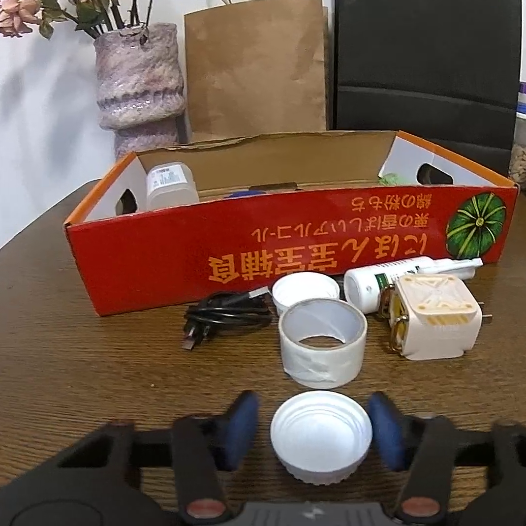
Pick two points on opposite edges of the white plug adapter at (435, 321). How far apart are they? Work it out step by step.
True size ≈ 4.9 cm
Edges: (435, 274), (435, 359)
Size in the image = 359 − 274 = 85 px
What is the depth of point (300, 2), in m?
0.375
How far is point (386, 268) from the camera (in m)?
0.223
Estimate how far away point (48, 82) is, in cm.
44.4
